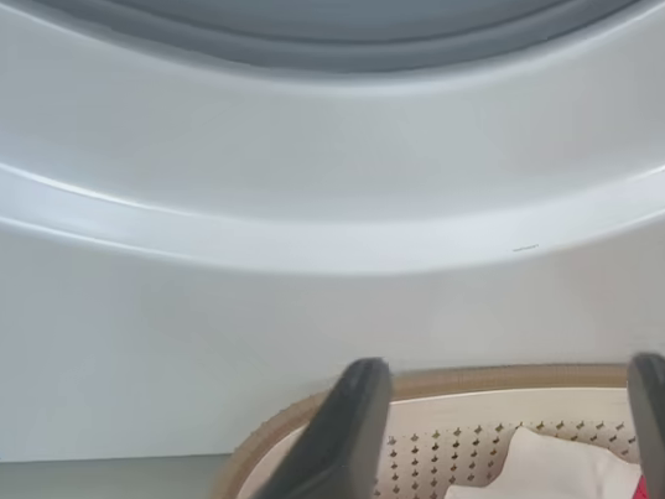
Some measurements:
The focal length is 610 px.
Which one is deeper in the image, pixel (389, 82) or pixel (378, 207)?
pixel (378, 207)

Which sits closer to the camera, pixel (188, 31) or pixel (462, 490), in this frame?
pixel (188, 31)

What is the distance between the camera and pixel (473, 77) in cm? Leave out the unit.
20.4

